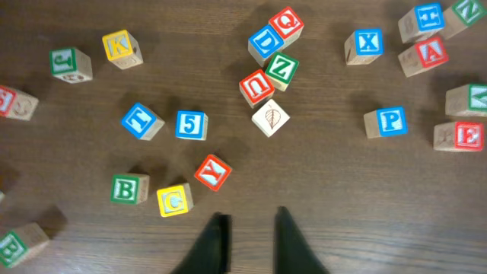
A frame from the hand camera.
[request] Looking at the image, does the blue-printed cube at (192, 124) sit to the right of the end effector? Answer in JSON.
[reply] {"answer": false}
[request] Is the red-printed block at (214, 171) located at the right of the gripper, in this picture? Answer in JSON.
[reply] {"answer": false}
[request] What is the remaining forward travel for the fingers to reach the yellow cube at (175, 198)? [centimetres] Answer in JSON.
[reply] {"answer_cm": 14.3}
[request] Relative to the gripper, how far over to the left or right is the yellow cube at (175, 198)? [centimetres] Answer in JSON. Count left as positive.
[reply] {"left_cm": 7.5}
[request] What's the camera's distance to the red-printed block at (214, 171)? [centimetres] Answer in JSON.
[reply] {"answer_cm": 27.1}
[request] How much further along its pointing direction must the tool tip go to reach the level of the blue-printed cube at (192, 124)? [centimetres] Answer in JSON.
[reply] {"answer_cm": 18.3}
